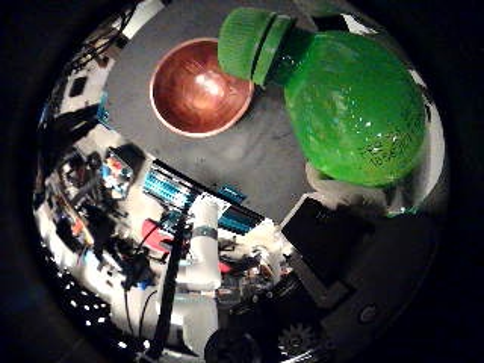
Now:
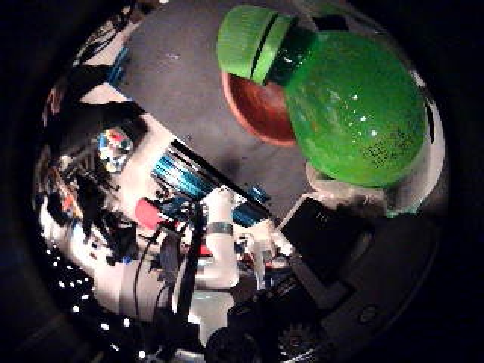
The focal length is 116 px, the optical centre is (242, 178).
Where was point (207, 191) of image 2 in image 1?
[193, 200]
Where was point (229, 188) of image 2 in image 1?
[209, 194]
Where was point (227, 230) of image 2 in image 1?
[209, 233]
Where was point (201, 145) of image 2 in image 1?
[170, 157]
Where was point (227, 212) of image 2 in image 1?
[210, 217]
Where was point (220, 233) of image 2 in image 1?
[201, 236]
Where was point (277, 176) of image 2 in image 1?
[242, 172]
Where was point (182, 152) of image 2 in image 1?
[162, 167]
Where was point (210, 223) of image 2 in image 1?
[194, 228]
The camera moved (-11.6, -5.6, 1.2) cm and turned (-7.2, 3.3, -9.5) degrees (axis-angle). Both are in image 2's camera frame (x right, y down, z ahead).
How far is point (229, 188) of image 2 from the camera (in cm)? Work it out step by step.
Match in image 1: (209, 194)
Lens distortion: small
Without the rotation = (209, 194) rotated by (7.2, -3.3, 9.5) degrees = (201, 173)
Disparity in x = 201 - 229 = -28 px
Pixels from centre = 201 - 242 = -41 px
Depth = (focal length * move right - pixels from centre * move ahead) / disparity = (116 * (-11.6) - (-41) * 1.2) / (-28) = (-1345.6 - (-49.2)) / (-28) = -1296.4 / (-28) = 46.3 cm
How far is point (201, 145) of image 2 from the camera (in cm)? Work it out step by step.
Match in image 1: (170, 157)
Lens distortion: too large to triangulate
Depth by eye: about 27.9 cm
